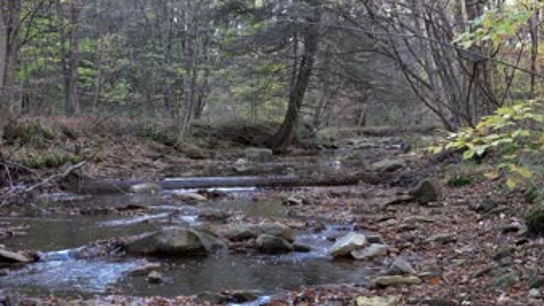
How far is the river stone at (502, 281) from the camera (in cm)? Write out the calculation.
Endpoints: (491, 285), (518, 275)
Real size ~ 31.6 cm
Apparent size = sqrt((518 - 491)**2 + (285 - 275)**2) = 29 px
Focal length ~ 630 px
Depth = focal length * real size / apparent size = 630 * 31.6 / 29 = 686.5 cm
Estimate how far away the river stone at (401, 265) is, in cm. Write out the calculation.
Endpoints: (386, 271), (416, 271)
Real size ~ 38.8 cm
Apparent size = 416 - 386 = 30 px
Depth = focal length * real size / apparent size = 630 * 38.8 / 30 = 814.8 cm
